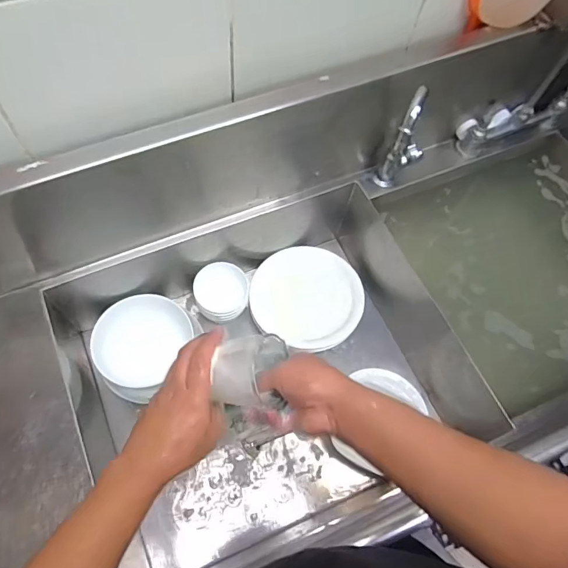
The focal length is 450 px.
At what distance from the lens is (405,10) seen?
706mm

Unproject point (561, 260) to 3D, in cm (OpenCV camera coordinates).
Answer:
(51.5, -4.0, 88.1)

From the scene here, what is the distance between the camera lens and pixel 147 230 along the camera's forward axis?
2.714ft

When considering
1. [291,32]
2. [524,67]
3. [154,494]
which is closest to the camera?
[154,494]

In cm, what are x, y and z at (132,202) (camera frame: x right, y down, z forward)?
(-27.9, -14.5, 80.7)

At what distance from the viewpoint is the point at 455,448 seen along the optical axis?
0.40 m

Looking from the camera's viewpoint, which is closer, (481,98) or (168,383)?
(168,383)

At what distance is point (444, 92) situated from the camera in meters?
0.91

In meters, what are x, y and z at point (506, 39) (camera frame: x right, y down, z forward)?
(0.357, -0.393, 0.780)

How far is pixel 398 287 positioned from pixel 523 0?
0.48 metres

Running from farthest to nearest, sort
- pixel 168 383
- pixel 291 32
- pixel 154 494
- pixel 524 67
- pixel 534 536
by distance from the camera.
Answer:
pixel 524 67 → pixel 291 32 → pixel 168 383 → pixel 154 494 → pixel 534 536

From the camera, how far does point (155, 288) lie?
2.899 feet

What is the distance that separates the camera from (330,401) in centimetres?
43.9

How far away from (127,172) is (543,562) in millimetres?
765

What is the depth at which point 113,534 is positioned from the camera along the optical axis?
379 mm

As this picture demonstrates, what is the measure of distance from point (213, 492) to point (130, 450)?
41.6 centimetres

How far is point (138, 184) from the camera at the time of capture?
0.80 m

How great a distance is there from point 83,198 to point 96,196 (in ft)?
0.07

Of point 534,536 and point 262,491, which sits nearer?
point 534,536

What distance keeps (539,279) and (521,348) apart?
0.529 ft

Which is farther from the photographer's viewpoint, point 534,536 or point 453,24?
point 453,24

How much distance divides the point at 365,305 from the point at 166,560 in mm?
597

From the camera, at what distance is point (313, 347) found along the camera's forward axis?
88.9 centimetres
